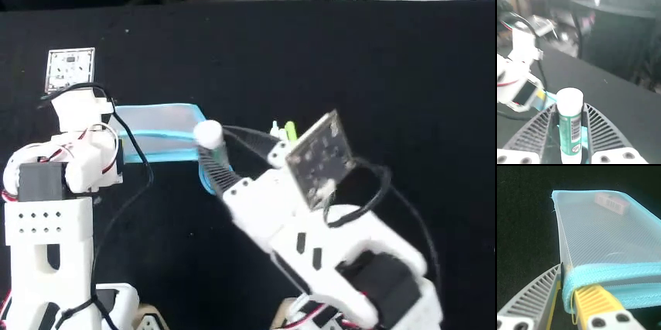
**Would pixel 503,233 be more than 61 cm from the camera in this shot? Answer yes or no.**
no

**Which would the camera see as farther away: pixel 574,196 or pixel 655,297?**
pixel 574,196

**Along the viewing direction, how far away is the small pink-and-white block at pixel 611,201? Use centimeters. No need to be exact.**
approx. 25 cm

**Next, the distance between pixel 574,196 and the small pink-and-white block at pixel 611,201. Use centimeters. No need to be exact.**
approx. 6 cm

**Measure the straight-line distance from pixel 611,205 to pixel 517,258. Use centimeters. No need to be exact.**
approx. 18 cm

